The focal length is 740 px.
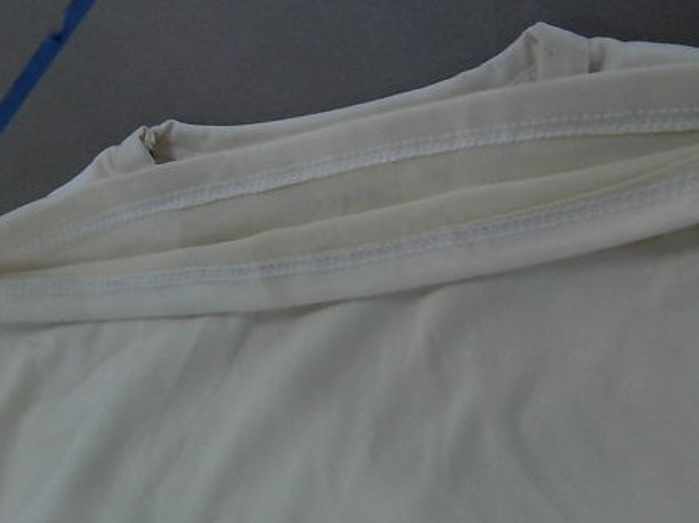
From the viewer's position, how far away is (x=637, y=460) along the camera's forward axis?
0.835ft

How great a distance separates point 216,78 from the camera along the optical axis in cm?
31.0

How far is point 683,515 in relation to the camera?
0.249 metres

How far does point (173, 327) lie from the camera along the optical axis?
0.316 meters

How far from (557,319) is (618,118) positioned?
0.242 ft

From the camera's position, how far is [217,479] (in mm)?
307

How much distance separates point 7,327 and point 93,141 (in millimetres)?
94

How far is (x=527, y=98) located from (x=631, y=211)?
2.12 inches

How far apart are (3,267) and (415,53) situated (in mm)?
205

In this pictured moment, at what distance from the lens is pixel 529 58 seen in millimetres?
266

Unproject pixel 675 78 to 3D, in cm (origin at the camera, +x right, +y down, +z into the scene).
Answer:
(11.0, -6.1, 24.4)

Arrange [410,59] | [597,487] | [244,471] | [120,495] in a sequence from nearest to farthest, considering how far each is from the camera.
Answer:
[597,487] < [410,59] < [244,471] < [120,495]

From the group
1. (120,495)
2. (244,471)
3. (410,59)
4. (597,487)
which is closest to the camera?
(597,487)

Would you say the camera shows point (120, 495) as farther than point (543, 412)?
Yes

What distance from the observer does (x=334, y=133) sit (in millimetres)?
284

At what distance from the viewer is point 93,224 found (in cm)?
31.9

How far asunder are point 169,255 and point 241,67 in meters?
0.083

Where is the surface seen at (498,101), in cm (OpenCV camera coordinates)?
(5.4, -5.8, 26.4)

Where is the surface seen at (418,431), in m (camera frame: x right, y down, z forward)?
(0.027, 0.065, 0.281)

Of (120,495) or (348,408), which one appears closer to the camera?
(348,408)

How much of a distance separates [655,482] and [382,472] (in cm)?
9.9

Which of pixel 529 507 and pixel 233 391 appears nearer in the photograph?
pixel 529 507

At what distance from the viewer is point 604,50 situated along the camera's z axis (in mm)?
254
